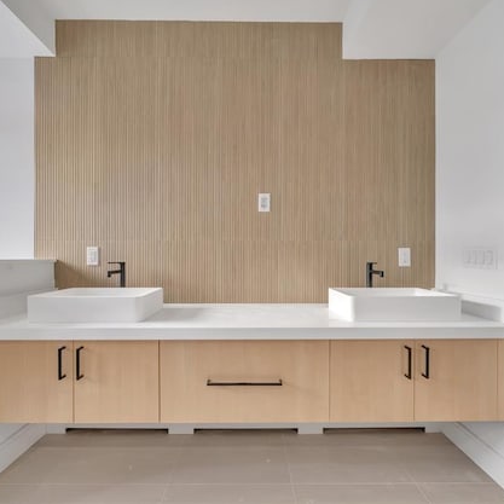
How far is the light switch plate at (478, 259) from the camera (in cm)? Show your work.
Edge pixels: (462, 258), (498, 258)
Actual span ≈ 18.2 cm
Span in the image = 498 - 462 = 36 px
Focal length ≈ 360 px
Distance = focal length · actual span / span in the image = 360 · 18.2 / 36 = 182.0 cm
